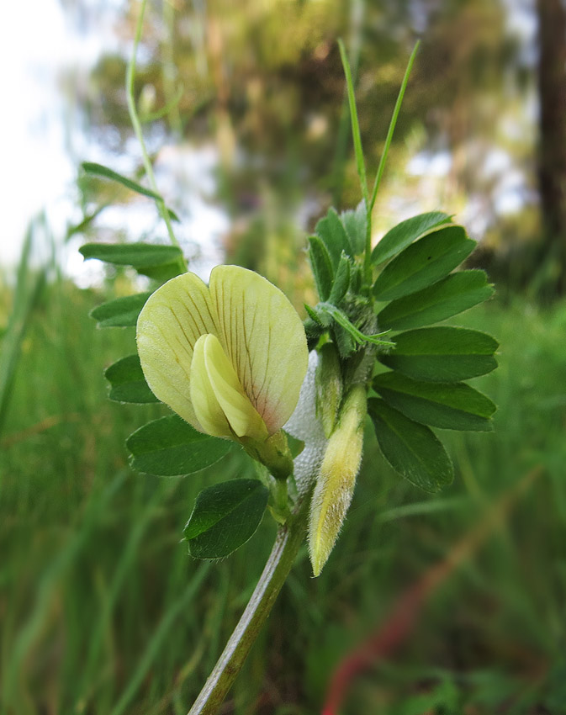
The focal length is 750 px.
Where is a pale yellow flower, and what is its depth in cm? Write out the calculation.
Position in the image: (224, 353)
Edges: (166, 284), (283, 424)
Size in the image = sqrt((283 - 166)^2 + (424 - 284)^2) = 182 px
True size ≈ 2.4 cm
Depth = focal length * true size / size in the image = 750 * 2.4 / 182 = 9.9 cm
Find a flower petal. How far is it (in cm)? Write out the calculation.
Position in the image: (261, 340)
Edges: (234, 266), (288, 419)
Size in the image = sqrt((288 - 234)^2 + (419 - 266)^2) = 162 px
True size ≈ 2.2 cm
Depth = focal length * true size / size in the image = 750 * 2.2 / 162 = 10.2 cm
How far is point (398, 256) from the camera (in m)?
0.133
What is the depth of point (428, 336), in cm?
12.9
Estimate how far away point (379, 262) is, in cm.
13.3
